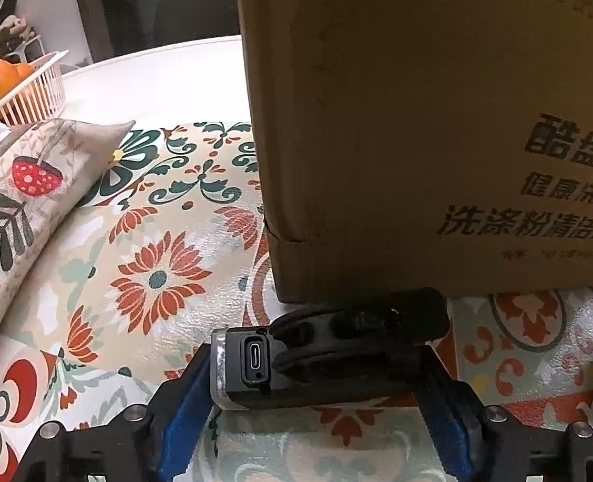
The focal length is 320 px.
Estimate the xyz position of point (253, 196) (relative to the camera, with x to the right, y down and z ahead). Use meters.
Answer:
(-0.024, -0.025, 0.176)

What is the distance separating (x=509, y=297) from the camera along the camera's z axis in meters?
0.129

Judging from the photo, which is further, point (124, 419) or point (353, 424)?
point (353, 424)

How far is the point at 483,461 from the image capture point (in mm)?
51

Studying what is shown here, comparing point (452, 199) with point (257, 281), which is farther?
point (257, 281)

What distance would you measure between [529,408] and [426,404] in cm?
6.0

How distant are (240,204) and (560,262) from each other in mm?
161

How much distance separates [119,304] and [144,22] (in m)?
1.588

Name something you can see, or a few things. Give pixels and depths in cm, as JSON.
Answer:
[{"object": "brown cardboard box", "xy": [450, 109], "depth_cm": 5.9}, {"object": "USB-C port", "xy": [255, 357], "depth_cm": 9.3}]

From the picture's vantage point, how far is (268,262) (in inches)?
5.78

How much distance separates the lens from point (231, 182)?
0.184 m

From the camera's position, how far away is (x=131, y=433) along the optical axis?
0.198 feet

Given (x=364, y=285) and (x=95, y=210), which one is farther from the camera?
(x=95, y=210)

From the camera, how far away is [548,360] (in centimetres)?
10.6

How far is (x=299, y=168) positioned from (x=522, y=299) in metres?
0.129

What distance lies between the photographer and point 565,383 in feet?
0.320

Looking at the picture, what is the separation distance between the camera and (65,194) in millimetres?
161

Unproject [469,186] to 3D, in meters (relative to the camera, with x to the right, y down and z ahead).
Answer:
(0.045, -0.015, 0.076)
